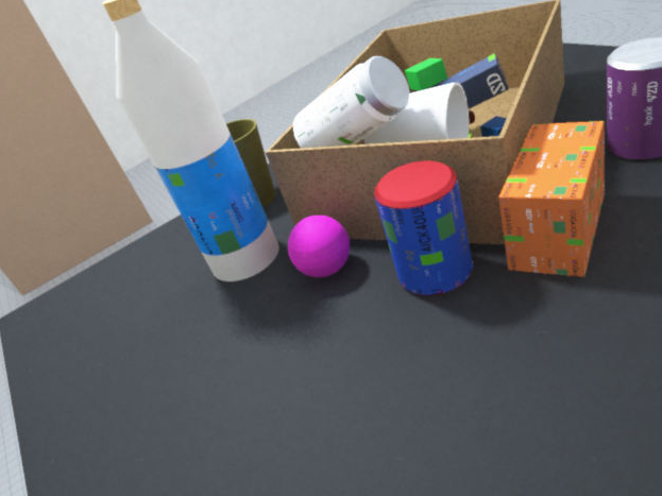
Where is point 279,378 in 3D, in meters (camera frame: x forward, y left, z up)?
(0.489, 0.046, -0.119)

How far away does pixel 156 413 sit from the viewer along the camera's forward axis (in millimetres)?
500

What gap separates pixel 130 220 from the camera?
2.648m

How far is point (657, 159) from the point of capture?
0.583m

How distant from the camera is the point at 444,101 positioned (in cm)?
55.7

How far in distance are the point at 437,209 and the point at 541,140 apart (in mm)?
146

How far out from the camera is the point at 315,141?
592mm

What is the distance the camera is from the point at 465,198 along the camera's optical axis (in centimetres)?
52.9

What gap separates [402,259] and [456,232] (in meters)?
0.056

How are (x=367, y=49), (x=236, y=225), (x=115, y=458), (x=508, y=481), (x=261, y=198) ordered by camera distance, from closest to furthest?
1. (x=508, y=481)
2. (x=115, y=458)
3. (x=236, y=225)
4. (x=261, y=198)
5. (x=367, y=49)

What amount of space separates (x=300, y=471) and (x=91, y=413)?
241 millimetres

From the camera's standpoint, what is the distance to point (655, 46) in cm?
55.1

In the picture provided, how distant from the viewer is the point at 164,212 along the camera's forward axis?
2.761m

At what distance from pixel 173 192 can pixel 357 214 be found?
0.659 feet

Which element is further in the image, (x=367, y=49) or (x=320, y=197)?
(x=367, y=49)

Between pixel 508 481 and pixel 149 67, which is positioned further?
pixel 149 67

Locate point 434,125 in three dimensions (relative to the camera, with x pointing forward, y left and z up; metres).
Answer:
(0.563, -0.108, 0.128)
